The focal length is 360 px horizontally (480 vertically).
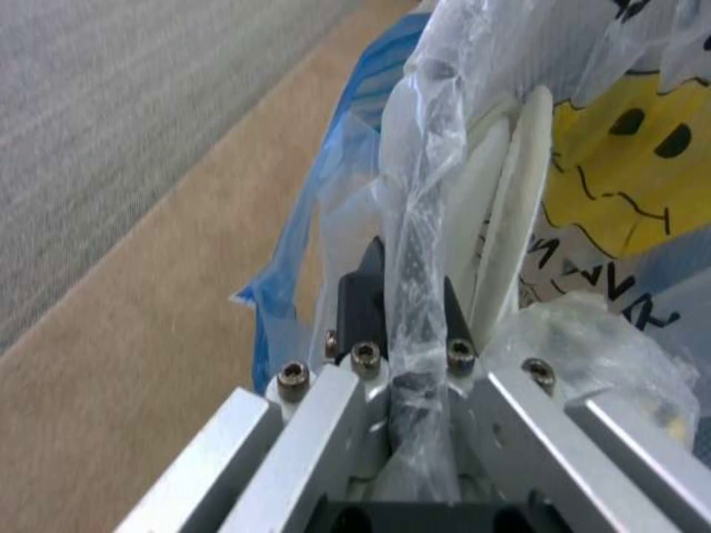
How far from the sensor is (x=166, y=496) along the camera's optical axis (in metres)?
0.06

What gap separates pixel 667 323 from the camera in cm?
19.9

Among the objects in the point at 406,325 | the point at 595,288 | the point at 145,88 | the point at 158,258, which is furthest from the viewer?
the point at 145,88

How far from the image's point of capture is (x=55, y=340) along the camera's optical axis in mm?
461

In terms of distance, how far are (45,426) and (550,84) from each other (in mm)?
541

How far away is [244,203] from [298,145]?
16.5 cm

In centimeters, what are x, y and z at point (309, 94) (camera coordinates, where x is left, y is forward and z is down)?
(10.4, 83.5, -29.3)

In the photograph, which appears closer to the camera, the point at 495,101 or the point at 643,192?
the point at 495,101

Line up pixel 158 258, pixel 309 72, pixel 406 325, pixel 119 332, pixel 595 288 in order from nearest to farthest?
pixel 406 325 → pixel 595 288 → pixel 119 332 → pixel 158 258 → pixel 309 72

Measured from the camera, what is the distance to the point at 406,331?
0.10 meters

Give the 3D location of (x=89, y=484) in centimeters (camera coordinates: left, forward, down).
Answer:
(28.6, 39.0, 17.8)

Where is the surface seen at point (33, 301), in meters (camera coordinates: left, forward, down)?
(0.429, 0.485, 0.037)

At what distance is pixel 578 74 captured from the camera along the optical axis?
16.2cm

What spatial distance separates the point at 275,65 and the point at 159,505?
91.9 centimetres

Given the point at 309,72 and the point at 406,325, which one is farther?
the point at 309,72

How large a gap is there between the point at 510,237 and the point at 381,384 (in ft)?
0.26

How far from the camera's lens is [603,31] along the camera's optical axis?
0.15m

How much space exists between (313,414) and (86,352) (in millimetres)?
510

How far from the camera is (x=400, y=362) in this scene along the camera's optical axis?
0.10 metres

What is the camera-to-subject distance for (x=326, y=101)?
2.731 ft

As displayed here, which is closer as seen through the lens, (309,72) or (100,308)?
(100,308)

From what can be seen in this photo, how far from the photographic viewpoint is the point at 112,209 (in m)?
0.58

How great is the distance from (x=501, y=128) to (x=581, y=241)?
0.10 metres
